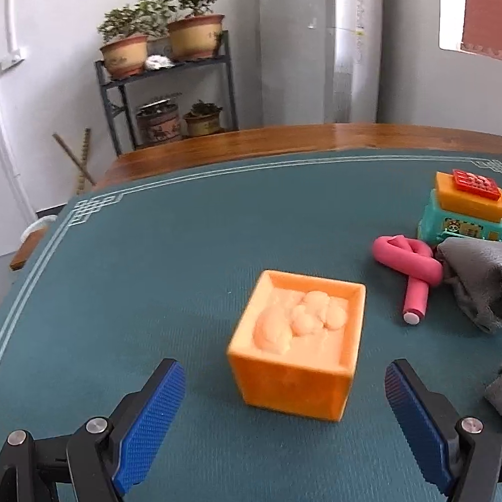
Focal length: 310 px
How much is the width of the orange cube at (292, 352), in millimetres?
51mm

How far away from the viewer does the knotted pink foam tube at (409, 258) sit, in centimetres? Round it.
20cm

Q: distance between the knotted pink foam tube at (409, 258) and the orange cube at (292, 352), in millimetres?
119mm

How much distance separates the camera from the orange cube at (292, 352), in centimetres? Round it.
12cm

